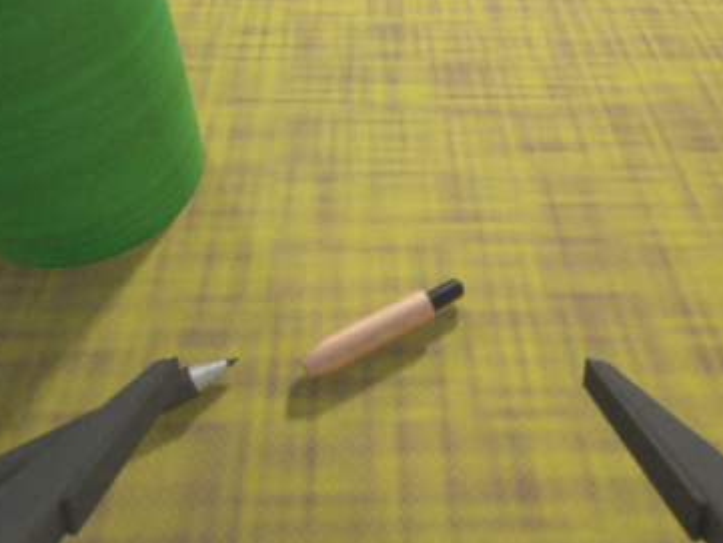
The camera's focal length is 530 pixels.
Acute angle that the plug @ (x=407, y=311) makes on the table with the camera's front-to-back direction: 61°
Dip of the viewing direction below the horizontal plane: 59°
